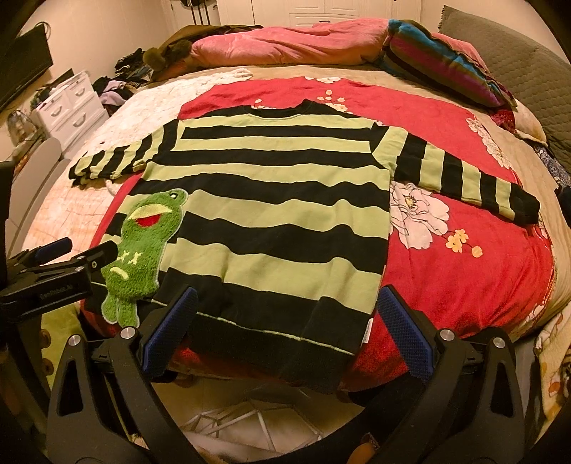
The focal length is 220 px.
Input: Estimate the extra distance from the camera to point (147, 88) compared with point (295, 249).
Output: 22.9 inches
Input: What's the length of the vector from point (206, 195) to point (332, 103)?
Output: 14.9 inches
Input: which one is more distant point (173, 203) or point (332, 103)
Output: point (332, 103)
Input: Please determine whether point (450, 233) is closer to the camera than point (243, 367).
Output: no
